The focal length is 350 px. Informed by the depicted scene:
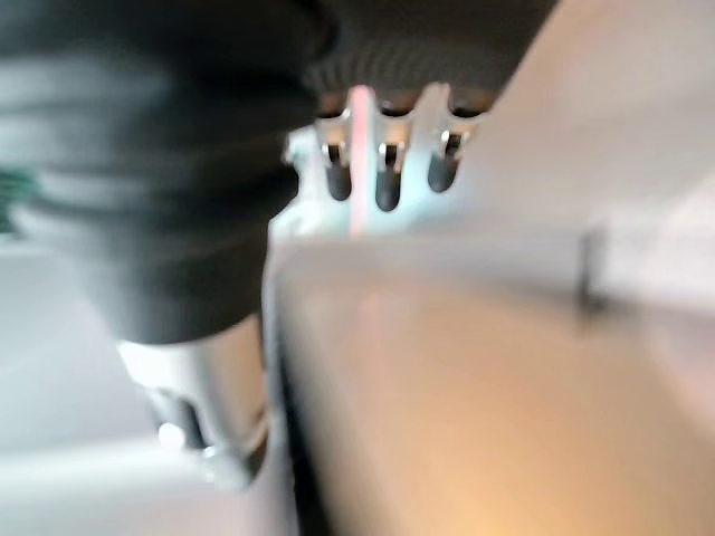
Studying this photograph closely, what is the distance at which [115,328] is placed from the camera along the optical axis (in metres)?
0.076

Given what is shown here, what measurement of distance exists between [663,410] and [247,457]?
7.88 inches

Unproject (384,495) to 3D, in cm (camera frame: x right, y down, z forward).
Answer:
(1.5, 7.2, 12.1)

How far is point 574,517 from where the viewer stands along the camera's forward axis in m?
0.120

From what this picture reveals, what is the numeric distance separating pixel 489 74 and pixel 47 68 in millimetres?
86

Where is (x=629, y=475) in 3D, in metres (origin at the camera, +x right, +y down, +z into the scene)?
(0.113, 0.074, 0.137)

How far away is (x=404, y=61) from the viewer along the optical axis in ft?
0.243

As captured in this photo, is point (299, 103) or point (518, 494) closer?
point (299, 103)

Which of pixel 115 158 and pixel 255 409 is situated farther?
pixel 255 409

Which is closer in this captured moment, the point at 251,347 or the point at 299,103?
the point at 299,103

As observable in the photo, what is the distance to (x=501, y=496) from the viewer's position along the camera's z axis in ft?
0.408

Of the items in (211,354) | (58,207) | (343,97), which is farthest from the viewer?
(343,97)

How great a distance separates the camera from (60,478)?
0.700 feet

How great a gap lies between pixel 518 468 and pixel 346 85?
0.469 feet

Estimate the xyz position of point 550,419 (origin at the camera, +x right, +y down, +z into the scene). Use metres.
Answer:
(0.093, 0.060, 0.157)

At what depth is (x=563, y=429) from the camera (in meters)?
0.153

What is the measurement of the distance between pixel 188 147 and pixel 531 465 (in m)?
0.156

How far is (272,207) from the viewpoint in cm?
6.6

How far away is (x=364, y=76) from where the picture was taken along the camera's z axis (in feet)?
0.250

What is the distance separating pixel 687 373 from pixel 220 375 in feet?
0.865

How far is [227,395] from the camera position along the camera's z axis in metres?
0.085

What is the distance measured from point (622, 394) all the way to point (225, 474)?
19.2cm

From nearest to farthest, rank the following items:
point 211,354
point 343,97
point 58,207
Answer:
point 58,207, point 211,354, point 343,97
